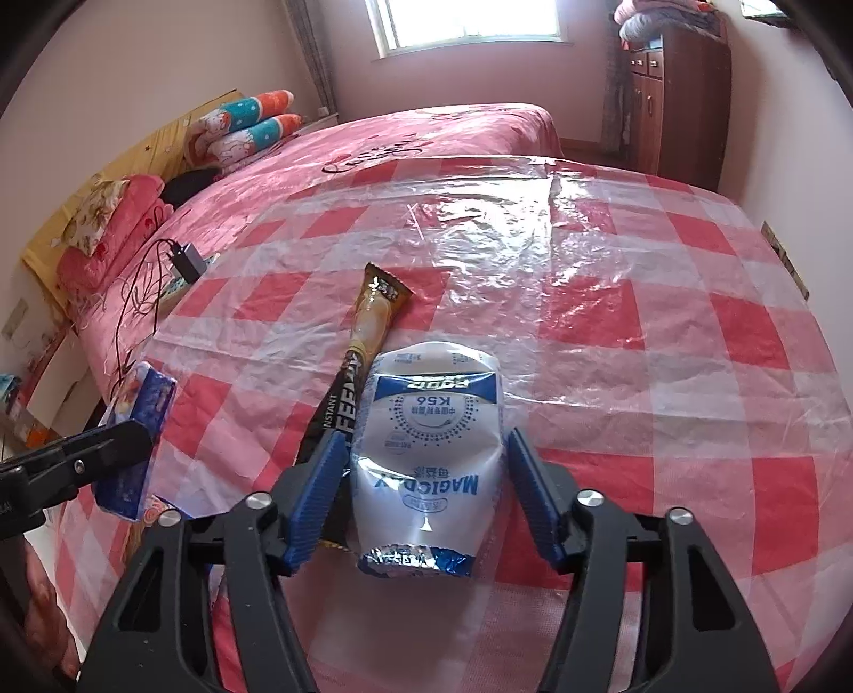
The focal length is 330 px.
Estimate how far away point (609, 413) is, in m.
0.124
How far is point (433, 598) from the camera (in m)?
0.093
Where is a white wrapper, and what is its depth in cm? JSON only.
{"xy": [427, 443], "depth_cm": 10.6}
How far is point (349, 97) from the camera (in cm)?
216.2
